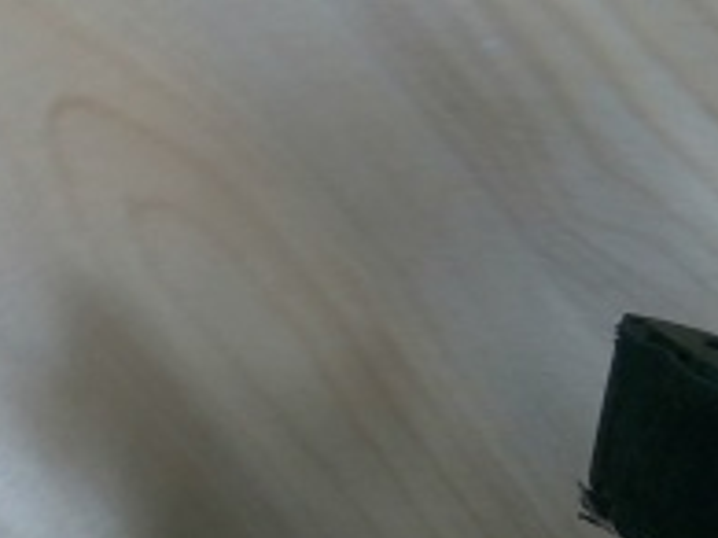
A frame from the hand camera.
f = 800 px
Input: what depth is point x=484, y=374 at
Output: Around 14.0 cm.
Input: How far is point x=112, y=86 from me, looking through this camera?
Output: Around 13.1 cm.
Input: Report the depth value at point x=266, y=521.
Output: It's roughly 13.1 cm from the lens.
